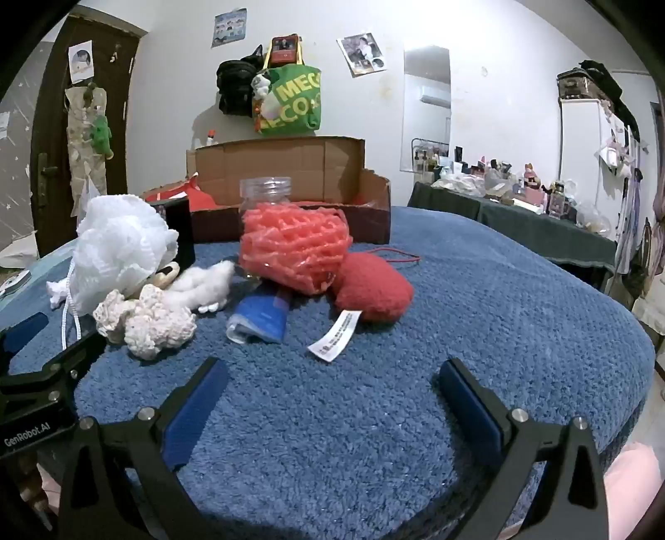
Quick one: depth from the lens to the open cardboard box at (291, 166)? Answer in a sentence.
The estimated depth of the open cardboard box at (291, 166) from the camera is 465 millimeters.

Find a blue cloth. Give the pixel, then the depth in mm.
(262, 320), 125 millimeters

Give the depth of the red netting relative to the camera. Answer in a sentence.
Relative to the camera, the red netting sits at a depth of 139 millimeters.

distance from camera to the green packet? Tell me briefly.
I can't spot any green packet.

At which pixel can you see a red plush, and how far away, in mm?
(373, 291), 134 millimeters

